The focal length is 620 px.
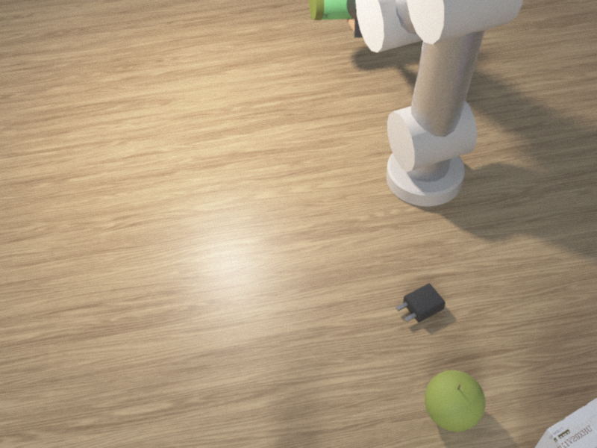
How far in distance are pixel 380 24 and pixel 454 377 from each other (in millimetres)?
504

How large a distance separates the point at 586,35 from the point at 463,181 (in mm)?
535

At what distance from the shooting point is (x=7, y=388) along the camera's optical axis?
2.928 ft

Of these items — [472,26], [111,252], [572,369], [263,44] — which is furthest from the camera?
[263,44]

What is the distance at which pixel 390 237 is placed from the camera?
1.027m

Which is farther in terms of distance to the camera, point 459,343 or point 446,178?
point 446,178

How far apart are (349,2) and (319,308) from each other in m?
0.547

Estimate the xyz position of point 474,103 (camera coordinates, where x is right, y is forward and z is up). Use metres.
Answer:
(0.350, 1.227, 0.240)

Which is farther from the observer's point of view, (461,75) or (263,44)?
(263,44)

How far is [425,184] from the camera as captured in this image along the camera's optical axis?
3.448 feet

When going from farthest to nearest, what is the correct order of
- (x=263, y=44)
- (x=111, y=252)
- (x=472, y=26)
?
(x=263, y=44) → (x=111, y=252) → (x=472, y=26)

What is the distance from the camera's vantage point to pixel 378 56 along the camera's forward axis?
4.403 feet

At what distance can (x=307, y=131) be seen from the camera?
47.34 inches

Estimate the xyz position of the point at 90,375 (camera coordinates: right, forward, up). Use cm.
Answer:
(-30.3, 89.9, -22.0)

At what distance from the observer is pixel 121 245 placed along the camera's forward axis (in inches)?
41.30

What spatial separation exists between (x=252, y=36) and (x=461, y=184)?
2.085 feet

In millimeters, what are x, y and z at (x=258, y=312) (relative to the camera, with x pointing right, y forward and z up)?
(-61, 950, -136)

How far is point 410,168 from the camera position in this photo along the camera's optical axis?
39.39 inches

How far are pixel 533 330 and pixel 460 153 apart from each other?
301 mm

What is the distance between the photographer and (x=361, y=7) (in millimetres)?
943

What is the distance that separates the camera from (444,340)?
90.1cm

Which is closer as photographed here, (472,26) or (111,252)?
(472,26)

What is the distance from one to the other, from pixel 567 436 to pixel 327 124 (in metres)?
0.744
